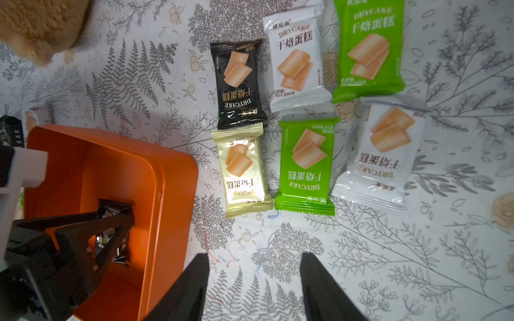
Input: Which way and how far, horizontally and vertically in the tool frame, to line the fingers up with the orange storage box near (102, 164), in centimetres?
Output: left by 21.0 centimeters and down by 2.7 centimeters
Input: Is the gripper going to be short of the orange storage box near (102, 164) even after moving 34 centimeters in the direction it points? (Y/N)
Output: N
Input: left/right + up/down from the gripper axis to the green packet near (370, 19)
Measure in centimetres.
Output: right by 9.0 centimeters and up by 11.7 centimeters
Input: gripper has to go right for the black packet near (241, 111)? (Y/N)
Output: N
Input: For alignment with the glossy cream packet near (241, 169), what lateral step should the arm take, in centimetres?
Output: left by 1.4 centimeters
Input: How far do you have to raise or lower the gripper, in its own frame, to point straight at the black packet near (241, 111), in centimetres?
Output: up by 4.9 centimeters
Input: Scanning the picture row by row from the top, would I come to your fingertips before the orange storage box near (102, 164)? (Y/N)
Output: N
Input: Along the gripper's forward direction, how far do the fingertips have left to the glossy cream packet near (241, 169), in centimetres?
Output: 9.1 centimeters
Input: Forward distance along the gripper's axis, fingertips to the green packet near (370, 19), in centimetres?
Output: 11.1 centimeters
